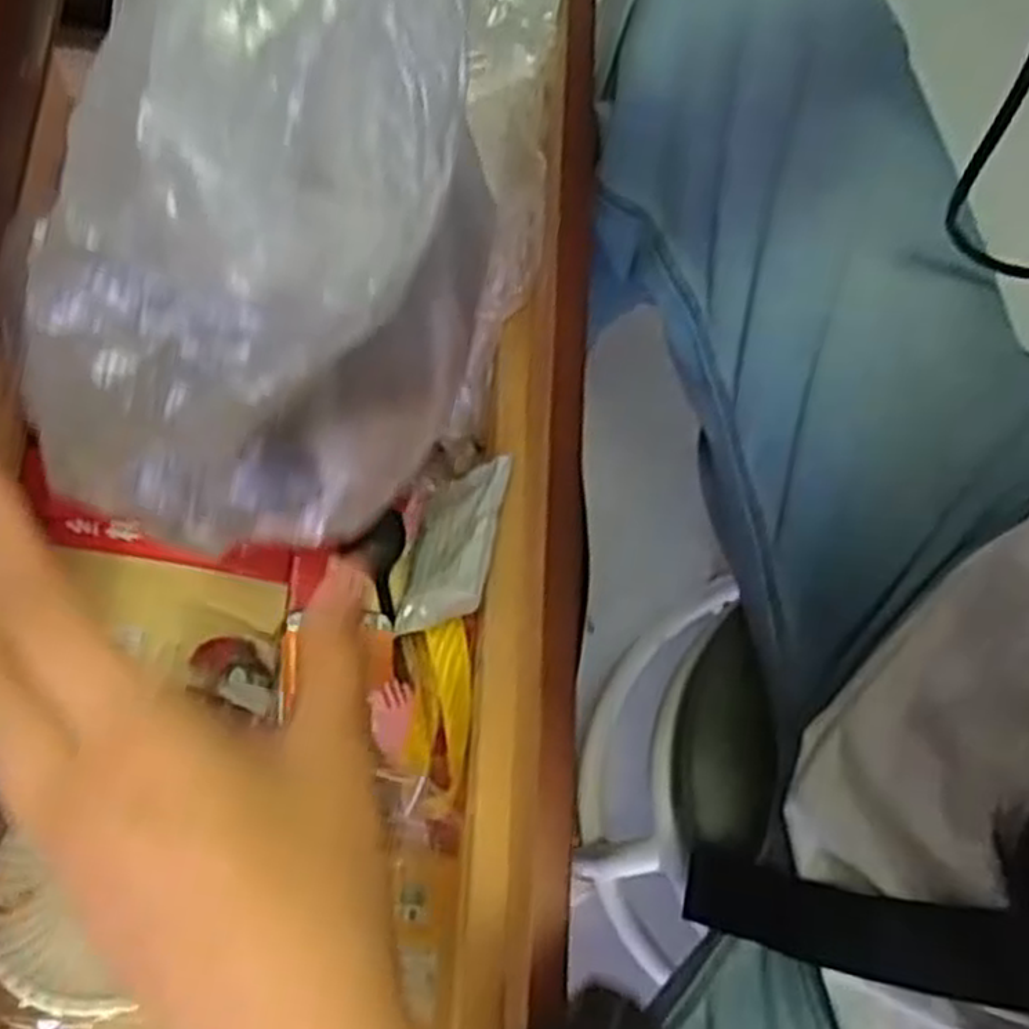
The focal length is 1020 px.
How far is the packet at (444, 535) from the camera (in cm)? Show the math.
Endpoints: (507, 457), (395, 634)
Real span ≈ 9.5 cm
Span in the image = sqrt((507 - 395)^2 + (634 - 457)^2) = 209 px
Distance from the camera = focal length * real span / span in the image = 1020 * 9.5 / 209 = 46.4 cm
